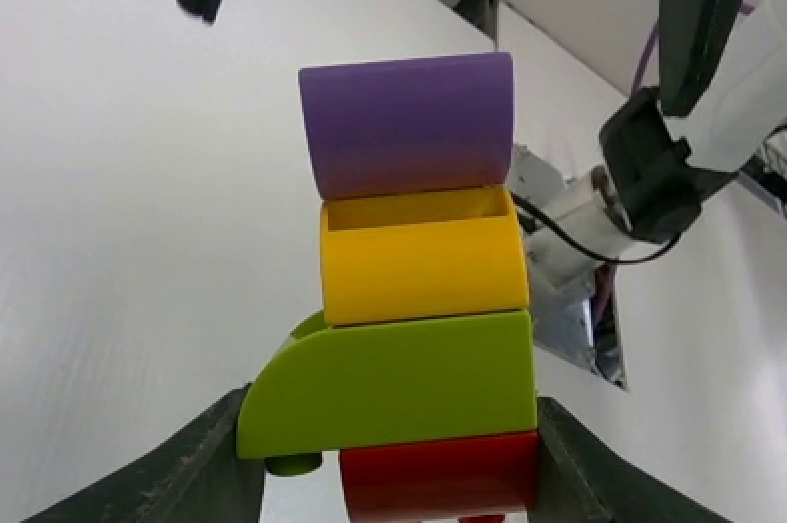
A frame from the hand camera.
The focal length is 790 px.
If a horizontal line sweeps down the photo from its top edge, which would it touch first, the purple brick located at (408,122) or the red brick located at (442,480)?
the purple brick
In a coordinate system for this image where y increases upward, would the red brick located at (442,480) get a higher y value than the purple brick located at (408,122)?
no
